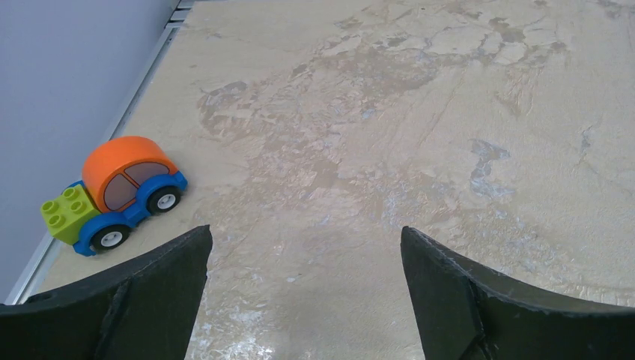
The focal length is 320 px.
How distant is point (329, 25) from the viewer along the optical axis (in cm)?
39.1

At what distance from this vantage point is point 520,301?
6.9 cm

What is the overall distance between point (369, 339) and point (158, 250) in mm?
151

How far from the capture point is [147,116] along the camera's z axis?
0.336 m

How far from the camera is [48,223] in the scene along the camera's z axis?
0.228 metres

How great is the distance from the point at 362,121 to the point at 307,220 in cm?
11.2

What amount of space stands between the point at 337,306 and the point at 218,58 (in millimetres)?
308

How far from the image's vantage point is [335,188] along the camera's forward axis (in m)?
0.269

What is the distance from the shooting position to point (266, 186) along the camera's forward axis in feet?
0.905

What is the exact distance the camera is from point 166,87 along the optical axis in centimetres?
35.8

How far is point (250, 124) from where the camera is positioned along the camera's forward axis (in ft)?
1.035

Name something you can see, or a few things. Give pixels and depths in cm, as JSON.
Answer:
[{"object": "toy car", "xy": [112, 191], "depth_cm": 23.9}]

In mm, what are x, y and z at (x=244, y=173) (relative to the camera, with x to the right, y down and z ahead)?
(-69, -8, 285)

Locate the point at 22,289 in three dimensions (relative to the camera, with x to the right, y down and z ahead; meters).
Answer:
(-0.244, 0.086, 0.259)

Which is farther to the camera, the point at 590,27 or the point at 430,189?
the point at 590,27

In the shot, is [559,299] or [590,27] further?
[590,27]

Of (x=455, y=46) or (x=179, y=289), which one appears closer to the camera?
(x=179, y=289)

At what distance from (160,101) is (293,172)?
182 mm
